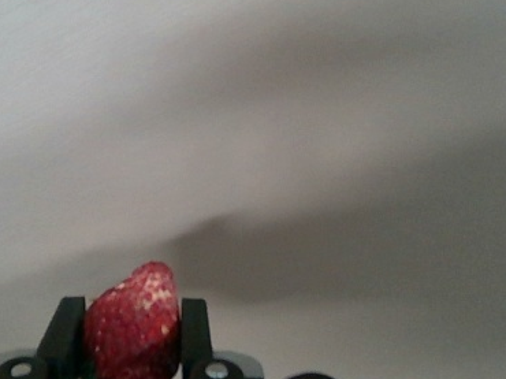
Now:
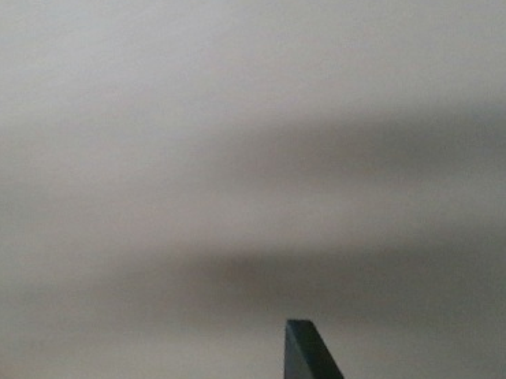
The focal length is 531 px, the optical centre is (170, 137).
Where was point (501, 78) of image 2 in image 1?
[313, 94]
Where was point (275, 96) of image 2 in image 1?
[54, 156]
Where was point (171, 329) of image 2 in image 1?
out of view
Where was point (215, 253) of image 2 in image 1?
[35, 342]
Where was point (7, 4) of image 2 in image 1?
out of view
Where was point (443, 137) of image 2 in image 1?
[260, 175]
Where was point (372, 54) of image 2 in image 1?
[154, 87]
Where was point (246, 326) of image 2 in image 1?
out of view
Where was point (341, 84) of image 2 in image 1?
[126, 129]
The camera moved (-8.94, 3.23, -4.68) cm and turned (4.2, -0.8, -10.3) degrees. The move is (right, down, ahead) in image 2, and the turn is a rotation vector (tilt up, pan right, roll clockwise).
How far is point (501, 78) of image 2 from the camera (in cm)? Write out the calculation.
In image 1: (313, 94)
Lens distortion: small
With the camera's turn undone = (313, 94) rotated by (-4.2, 0.8, 10.3) degrees = (323, 160)
Disparity in x = 323 - 501 = -178 px
Pixels from centre = 323 - 170 = 153 px
Depth = (focal length * move right - pixels from centre * move ahead) / disparity = (531 * (-8.94) - 153 * (-4.68)) / (-178) = (-4747.14 - (-716.04)) / (-178) = -4031.1 / (-178) = 22.6 cm
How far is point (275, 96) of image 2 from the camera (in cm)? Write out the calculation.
In image 1: (54, 156)
Lens distortion: small
With the camera's turn undone = (54, 156) rotated by (-4.2, 0.8, 10.3) degrees = (56, 174)
Disparity in x = 56 - 275 = -219 px
Pixels from centre = 56 - 170 = -114 px
Depth = (focal length * move right - pixels from centre * move ahead) / disparity = (531 * (-8.94) - (-114) * (-4.68)) / (-219) = (-4747.14 - 533.52) / (-219) = -5280.66 / (-219) = 24.1 cm
